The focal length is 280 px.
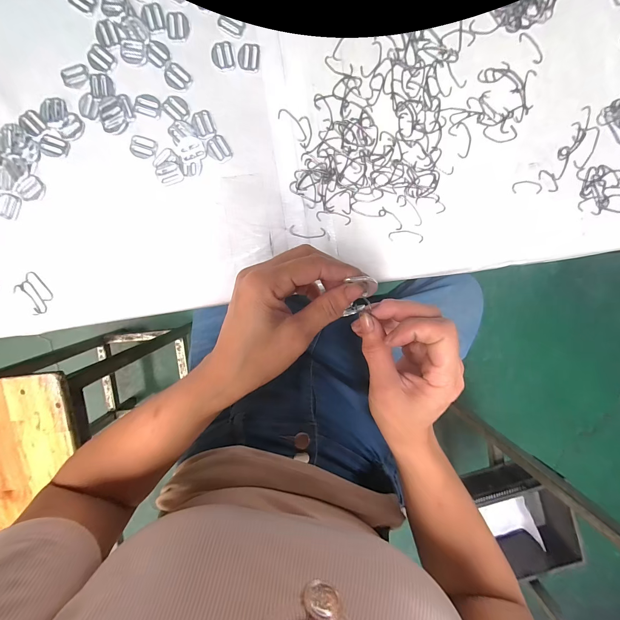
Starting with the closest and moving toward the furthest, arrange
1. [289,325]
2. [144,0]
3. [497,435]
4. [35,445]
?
[289,325] → [144,0] → [35,445] → [497,435]

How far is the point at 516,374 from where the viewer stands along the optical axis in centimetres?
119.1

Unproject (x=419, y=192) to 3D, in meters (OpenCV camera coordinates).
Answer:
(0.127, -0.136, 0.324)

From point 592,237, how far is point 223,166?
0.442m

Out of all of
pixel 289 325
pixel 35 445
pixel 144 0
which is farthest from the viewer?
pixel 35 445

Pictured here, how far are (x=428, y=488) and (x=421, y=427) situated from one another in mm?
71

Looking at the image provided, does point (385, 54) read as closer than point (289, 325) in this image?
No

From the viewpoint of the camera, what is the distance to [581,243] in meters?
0.336

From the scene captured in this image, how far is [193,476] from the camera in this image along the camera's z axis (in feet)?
0.971

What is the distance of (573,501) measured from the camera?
0.610 meters

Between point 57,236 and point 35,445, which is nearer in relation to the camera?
point 57,236

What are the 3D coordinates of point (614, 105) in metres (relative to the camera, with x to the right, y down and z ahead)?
(0.349, -0.235, 0.322)

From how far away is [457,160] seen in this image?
322 mm

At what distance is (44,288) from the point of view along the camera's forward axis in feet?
1.064

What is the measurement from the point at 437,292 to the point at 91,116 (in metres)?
0.538

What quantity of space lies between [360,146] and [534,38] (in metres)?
0.225

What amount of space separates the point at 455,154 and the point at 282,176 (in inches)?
7.83

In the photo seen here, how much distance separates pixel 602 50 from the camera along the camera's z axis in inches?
12.39

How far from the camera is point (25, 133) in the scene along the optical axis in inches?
12.06

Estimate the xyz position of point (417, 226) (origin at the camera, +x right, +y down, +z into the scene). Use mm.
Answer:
(125, -97, 326)

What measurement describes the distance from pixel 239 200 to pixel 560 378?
164.1cm

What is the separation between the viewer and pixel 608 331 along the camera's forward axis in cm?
123.9

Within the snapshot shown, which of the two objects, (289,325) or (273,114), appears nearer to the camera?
(289,325)
